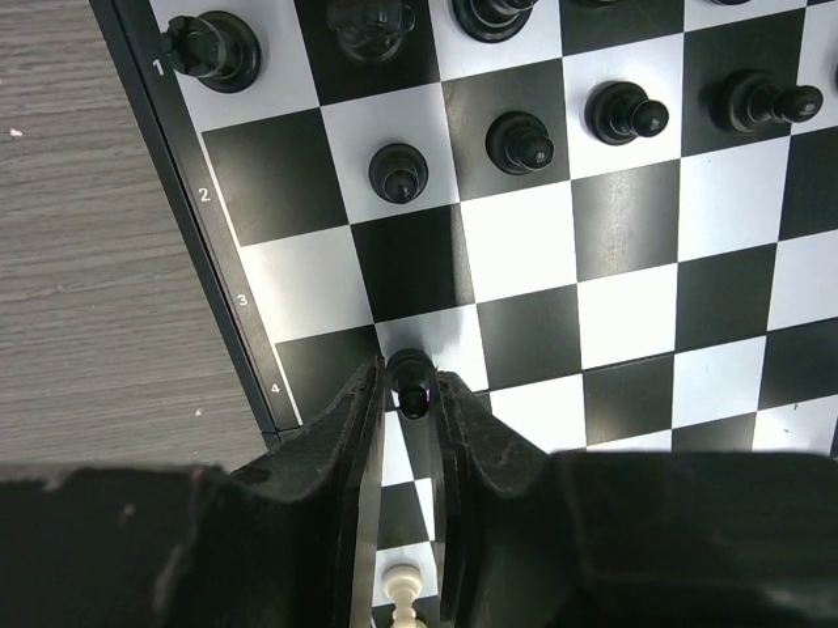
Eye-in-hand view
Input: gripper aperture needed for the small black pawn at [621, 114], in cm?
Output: 1.5 centimeters
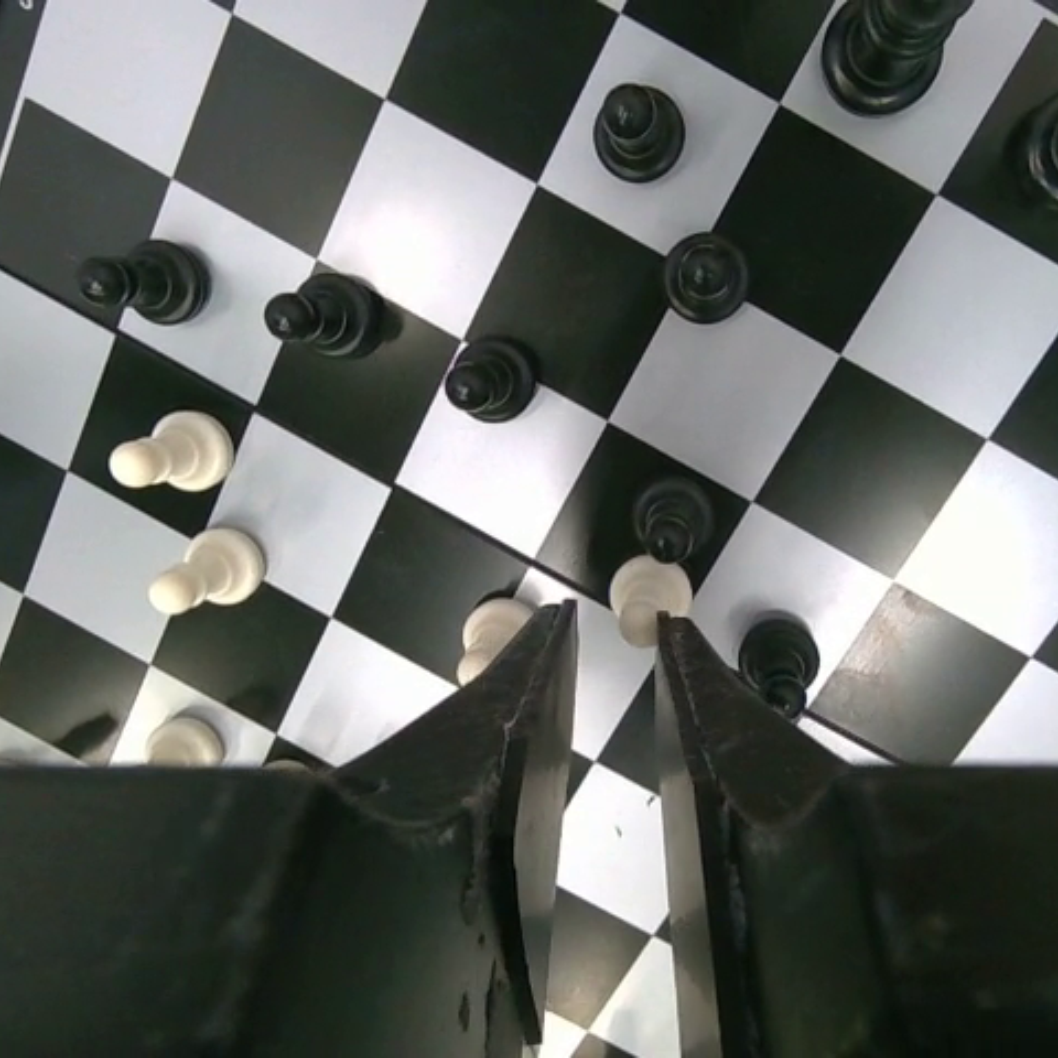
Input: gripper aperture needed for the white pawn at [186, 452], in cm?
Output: 1.3 centimeters
